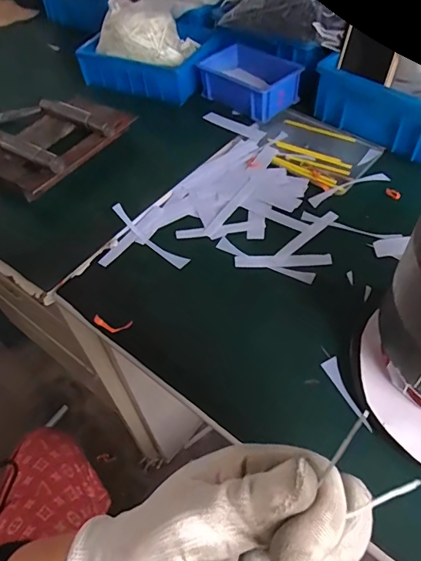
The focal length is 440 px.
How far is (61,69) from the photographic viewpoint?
35.82 inches

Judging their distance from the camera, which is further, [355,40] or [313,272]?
[355,40]

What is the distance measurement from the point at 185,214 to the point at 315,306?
206 millimetres

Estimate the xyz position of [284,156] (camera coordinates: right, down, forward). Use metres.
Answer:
(0.105, -0.175, 0.613)

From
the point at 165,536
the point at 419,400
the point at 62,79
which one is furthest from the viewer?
the point at 62,79

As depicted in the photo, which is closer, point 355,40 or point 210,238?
point 210,238

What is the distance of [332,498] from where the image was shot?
160 millimetres

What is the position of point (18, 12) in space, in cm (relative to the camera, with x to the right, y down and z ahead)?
(-44.4, -62.1, 101.0)

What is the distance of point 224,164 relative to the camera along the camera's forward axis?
0.607 metres

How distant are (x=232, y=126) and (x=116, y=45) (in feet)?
0.791

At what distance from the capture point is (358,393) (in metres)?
0.394

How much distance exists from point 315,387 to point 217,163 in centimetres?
34.2

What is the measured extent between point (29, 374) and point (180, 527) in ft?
4.320

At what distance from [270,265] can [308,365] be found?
129 millimetres

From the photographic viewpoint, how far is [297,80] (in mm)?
653

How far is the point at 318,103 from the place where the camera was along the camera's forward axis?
2.119 feet

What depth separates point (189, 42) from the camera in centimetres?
76.1

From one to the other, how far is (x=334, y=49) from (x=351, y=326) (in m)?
0.425

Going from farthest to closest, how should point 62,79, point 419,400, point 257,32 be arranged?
point 62,79 → point 257,32 → point 419,400

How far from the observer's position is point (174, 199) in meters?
0.576

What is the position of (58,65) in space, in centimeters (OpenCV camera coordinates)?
(-31.7, -44.8, 90.8)

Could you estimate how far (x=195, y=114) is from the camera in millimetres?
706

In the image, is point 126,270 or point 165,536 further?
point 126,270
